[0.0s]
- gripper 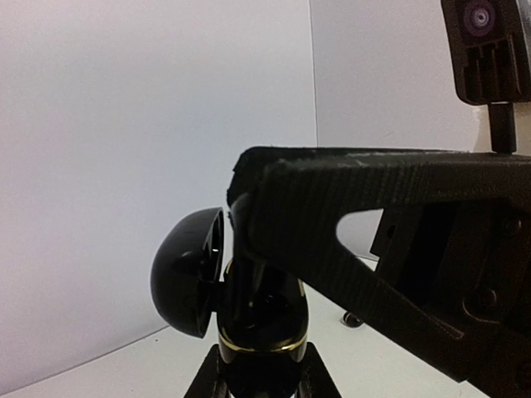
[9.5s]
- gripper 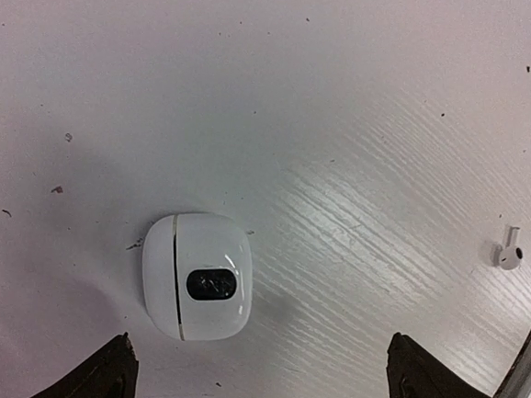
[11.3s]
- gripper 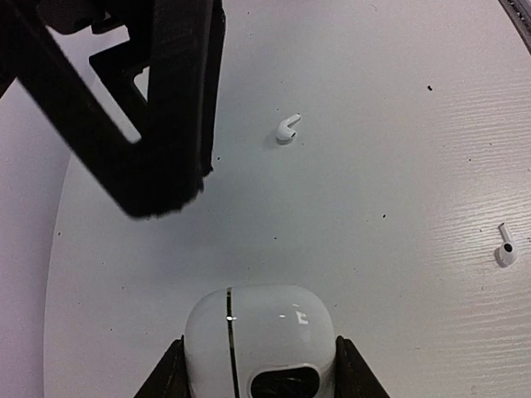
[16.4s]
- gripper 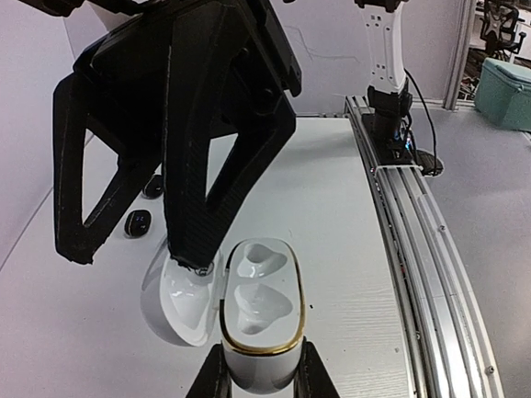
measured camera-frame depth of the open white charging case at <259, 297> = 81mm
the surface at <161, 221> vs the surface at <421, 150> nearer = the surface at <161, 221>
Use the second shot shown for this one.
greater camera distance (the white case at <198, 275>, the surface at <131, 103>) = the surface at <131, 103>
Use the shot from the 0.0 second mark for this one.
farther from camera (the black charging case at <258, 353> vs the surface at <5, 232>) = the surface at <5, 232>
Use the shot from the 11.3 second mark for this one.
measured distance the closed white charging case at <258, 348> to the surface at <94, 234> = 410mm
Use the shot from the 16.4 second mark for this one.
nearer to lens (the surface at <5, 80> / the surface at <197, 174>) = the surface at <197, 174>
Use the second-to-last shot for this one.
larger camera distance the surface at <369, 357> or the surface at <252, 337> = the surface at <369, 357>
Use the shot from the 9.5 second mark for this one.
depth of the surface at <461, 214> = 162mm
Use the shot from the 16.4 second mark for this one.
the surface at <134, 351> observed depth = 356mm
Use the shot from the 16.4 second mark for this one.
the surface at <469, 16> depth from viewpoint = 595mm
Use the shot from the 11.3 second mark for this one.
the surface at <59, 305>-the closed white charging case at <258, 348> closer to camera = the closed white charging case at <258, 348>
